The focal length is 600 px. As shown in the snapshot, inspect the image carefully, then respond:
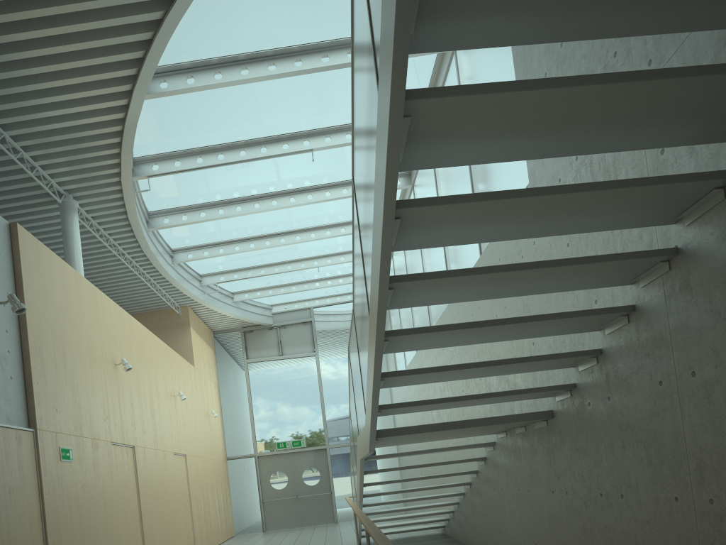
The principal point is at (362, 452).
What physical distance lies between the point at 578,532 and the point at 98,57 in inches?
235

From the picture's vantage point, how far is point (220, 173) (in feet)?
29.5

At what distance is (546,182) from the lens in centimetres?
462

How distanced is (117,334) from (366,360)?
5.59 m

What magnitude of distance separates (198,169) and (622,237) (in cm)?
660

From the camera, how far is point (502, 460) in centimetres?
668

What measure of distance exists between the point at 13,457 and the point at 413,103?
4.90 metres

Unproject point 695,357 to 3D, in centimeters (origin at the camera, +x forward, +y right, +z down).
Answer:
(305, 168, -48)

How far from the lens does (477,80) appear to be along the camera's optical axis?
611 centimetres

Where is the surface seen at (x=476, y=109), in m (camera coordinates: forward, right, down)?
(2.15, 0.40, -1.22)

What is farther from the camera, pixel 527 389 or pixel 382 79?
pixel 527 389

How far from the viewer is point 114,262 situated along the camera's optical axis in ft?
34.2

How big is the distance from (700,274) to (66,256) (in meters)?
7.44

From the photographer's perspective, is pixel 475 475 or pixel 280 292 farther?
pixel 280 292

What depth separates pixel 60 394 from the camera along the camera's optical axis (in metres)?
6.51

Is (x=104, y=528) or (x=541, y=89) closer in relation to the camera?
(x=541, y=89)

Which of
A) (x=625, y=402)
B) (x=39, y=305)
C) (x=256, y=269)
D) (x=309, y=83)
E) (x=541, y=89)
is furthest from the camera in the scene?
(x=256, y=269)

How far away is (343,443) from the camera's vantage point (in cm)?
1677

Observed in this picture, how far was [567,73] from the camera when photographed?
4073 mm

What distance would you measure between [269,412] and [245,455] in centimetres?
135

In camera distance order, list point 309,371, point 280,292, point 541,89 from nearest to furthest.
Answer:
point 541,89 → point 280,292 → point 309,371

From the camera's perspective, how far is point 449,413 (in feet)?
30.3

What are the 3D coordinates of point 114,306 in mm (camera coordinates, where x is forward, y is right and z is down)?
(8612, -3553, -2086)
